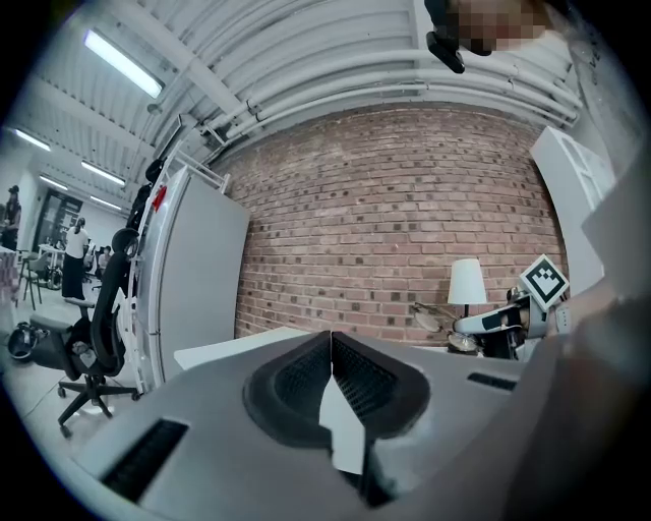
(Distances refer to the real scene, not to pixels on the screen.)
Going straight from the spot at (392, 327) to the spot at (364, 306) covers 163 millimetres.
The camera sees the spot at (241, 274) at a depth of 1035 millimetres.
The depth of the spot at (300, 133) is 1159 millimetres.
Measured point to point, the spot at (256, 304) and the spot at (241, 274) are 269 millimetres apart.
